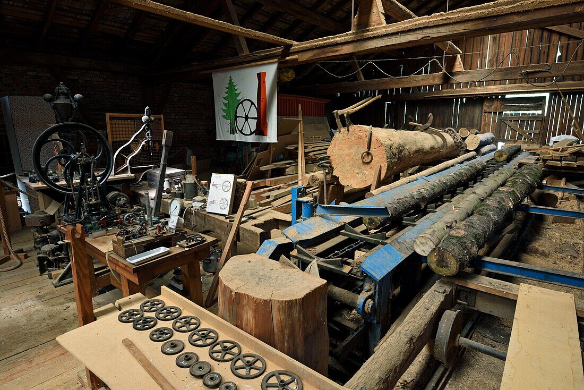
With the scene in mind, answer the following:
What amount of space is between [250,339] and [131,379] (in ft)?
1.55

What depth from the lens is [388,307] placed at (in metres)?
2.49

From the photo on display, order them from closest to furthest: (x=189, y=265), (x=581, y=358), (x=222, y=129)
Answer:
(x=581, y=358) < (x=189, y=265) < (x=222, y=129)

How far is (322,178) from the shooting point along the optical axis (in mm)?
4918

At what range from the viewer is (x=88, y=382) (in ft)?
7.30

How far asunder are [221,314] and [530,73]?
28.5 feet

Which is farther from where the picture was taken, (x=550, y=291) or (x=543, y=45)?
(x=543, y=45)

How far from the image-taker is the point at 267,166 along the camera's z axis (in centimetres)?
712

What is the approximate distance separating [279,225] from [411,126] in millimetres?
9965

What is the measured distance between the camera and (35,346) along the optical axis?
10.2 feet

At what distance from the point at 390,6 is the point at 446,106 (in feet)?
28.1

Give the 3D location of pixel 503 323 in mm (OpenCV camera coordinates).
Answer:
(2228, 1359, 3258)

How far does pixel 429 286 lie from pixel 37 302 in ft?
15.0

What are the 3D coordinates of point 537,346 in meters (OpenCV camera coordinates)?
(1.24, 0.77, 1.56)

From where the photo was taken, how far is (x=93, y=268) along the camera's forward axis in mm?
3672

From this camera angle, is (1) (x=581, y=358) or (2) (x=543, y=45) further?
(2) (x=543, y=45)

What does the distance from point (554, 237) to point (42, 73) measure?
1140 cm

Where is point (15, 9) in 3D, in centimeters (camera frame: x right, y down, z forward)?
(-538, -360, 601)

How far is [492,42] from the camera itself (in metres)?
10.9

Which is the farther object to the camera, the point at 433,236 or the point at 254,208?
the point at 254,208

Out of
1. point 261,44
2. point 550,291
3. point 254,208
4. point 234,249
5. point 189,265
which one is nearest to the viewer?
point 550,291

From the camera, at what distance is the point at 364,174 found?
4.75 m

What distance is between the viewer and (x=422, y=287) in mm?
3111
